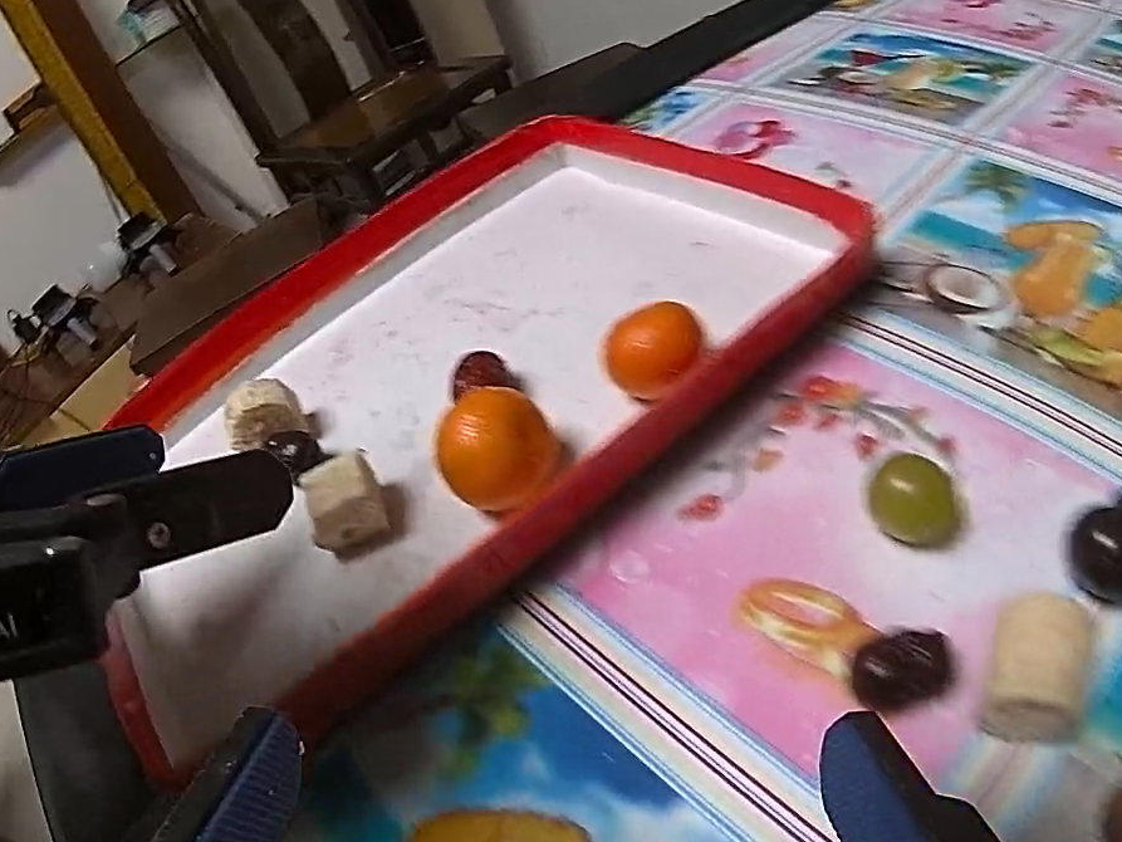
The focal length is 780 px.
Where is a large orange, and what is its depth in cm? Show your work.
Position in the image: (496, 448)
Edges: (452, 491), (535, 407)
Size in pixels = sqrt((535 - 452)^2 + (491 - 407)^2) = 118 px
Real size ≈ 3.5 cm
Distance = focal length * real size / size in pixels = 780 * 3.5 / 118 = 23.1 cm
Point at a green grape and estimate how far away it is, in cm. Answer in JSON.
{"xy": [915, 504], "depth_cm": 18.8}
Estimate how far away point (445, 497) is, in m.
0.253
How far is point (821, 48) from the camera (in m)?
0.417
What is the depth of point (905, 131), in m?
0.327
